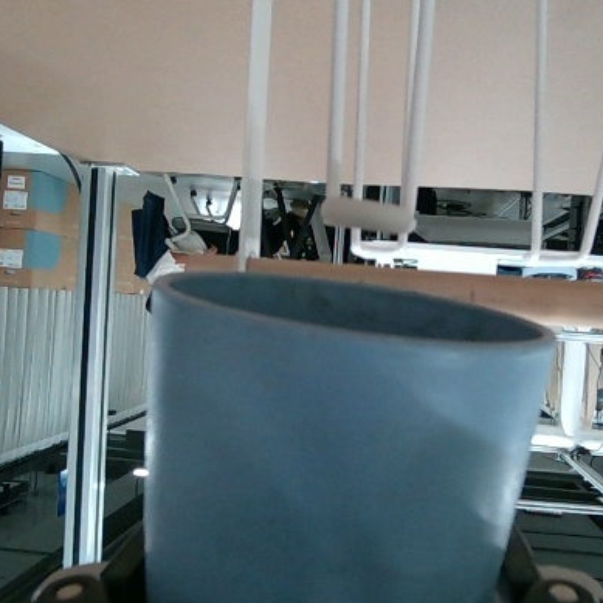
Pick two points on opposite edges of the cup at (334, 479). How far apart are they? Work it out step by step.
Physical span ≈ 7.1 cm
Edges: (147, 475), (522, 485)
Span in pixels = √((522 - 147)² + (485 - 475)²) = 375 px
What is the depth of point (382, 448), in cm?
9.5
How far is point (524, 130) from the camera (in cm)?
57.0
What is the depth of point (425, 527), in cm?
10.2
